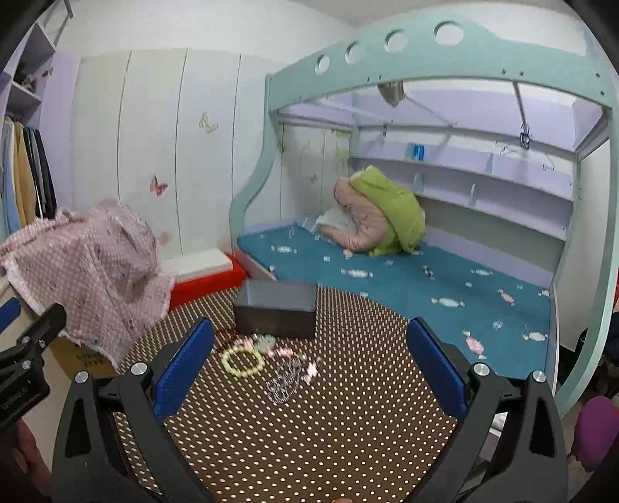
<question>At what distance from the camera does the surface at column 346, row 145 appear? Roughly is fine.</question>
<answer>204 centimeters</answer>
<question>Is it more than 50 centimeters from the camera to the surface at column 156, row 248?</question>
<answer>yes</answer>
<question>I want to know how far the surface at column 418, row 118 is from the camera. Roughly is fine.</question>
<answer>151 centimeters</answer>
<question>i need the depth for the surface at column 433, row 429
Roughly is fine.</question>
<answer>22 centimeters</answer>
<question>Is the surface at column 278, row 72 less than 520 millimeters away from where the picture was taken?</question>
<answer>no</answer>
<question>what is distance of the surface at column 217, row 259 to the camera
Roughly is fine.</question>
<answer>144 centimeters</answer>
